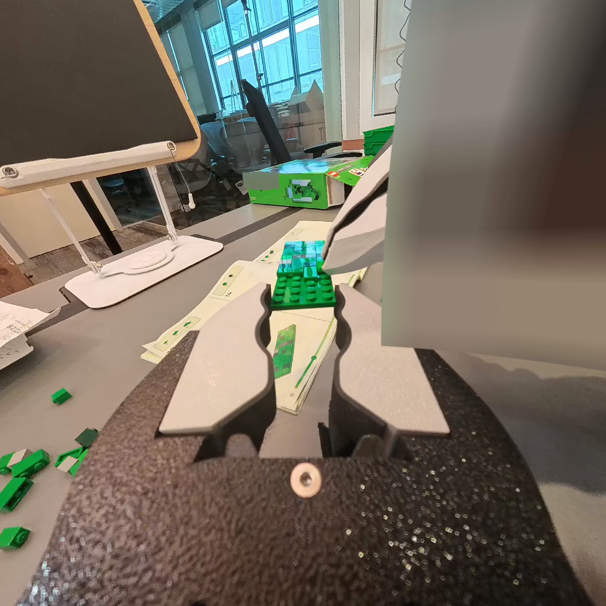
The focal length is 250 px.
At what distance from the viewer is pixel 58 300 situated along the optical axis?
15.06 inches

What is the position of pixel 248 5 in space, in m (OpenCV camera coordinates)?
(-0.837, -4.571, 3.907)

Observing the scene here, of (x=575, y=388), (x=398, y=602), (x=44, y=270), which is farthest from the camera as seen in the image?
(x=44, y=270)

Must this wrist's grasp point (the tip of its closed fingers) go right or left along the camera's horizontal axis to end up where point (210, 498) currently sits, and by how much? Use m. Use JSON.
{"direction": "left", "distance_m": 0.017}

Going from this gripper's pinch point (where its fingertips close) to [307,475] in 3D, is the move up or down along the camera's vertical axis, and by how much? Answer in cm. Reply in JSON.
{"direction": "down", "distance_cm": 4.4}

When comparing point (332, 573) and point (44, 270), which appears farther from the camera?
point (44, 270)

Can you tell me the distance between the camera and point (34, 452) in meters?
0.19

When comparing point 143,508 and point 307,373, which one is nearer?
point 143,508

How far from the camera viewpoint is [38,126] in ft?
0.98

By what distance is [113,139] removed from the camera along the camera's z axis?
34.8 cm

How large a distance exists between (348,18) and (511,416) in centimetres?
485.1

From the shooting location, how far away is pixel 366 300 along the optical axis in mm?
112

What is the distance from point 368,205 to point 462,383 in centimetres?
9.6

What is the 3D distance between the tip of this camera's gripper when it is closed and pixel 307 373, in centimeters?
9.7

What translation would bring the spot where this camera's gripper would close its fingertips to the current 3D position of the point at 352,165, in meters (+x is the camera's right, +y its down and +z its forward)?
(0.113, -0.305, 0.439)

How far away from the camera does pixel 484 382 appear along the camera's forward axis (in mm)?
189

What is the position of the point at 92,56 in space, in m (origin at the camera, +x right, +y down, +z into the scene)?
(-0.275, -0.321, 0.331)

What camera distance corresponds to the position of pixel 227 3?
398.5 cm

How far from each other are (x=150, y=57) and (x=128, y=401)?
0.54 meters

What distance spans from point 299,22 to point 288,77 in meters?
0.62

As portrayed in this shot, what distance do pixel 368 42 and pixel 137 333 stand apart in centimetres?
486.8

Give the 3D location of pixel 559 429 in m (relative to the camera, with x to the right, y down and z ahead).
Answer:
(0.158, 0.078, 0.157)

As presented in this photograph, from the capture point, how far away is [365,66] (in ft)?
11.80

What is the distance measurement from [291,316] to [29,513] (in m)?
0.23

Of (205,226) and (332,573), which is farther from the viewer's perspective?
(205,226)

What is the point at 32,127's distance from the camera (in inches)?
11.65

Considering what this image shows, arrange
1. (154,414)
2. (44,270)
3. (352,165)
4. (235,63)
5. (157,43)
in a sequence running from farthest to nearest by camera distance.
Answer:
(235,63), (44,270), (352,165), (157,43), (154,414)
